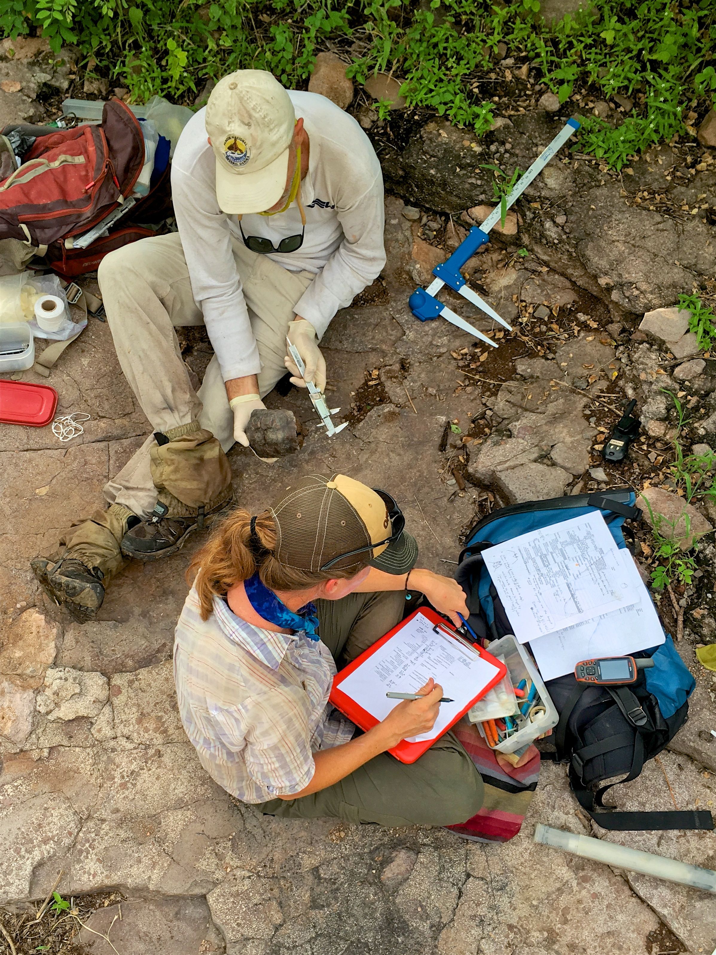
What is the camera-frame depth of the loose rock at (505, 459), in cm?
316.6
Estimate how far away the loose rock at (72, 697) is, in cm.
285.4
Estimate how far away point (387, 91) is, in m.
3.520
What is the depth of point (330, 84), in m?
3.531
